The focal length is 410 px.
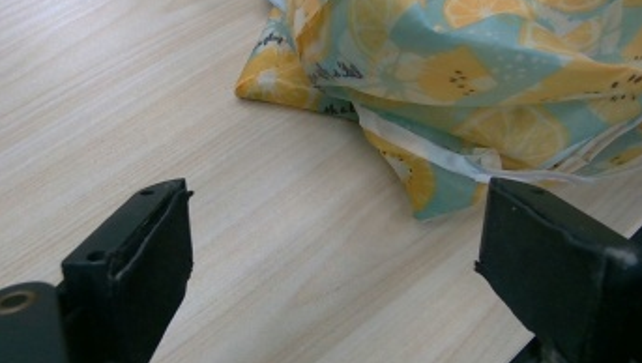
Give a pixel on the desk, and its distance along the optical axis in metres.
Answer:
(49, 88), 0.201 metres

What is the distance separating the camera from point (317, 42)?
0.452 ft

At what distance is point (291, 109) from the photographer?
0.20 meters

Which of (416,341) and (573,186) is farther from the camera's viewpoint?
(573,186)

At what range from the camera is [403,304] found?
0.533 ft

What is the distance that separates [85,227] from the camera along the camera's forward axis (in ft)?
0.56

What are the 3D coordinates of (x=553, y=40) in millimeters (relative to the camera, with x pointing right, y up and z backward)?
(85, 52, -150)

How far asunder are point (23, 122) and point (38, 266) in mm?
76

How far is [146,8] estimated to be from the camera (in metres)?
0.23

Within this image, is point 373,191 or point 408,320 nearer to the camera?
point 408,320

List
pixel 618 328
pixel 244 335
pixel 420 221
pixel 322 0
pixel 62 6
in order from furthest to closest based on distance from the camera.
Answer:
pixel 62 6 → pixel 420 221 → pixel 244 335 → pixel 322 0 → pixel 618 328

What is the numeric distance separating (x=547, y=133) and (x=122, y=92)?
0.20 meters

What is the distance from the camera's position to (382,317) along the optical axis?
6.31 inches

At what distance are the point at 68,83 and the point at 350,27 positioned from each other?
161mm

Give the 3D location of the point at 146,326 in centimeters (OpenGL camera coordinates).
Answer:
(-3.2, -2.7, -7.4)

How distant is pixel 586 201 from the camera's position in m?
0.18

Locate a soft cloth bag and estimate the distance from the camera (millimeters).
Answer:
[487,51], 106 millimeters

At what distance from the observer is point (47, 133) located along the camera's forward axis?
189 millimetres
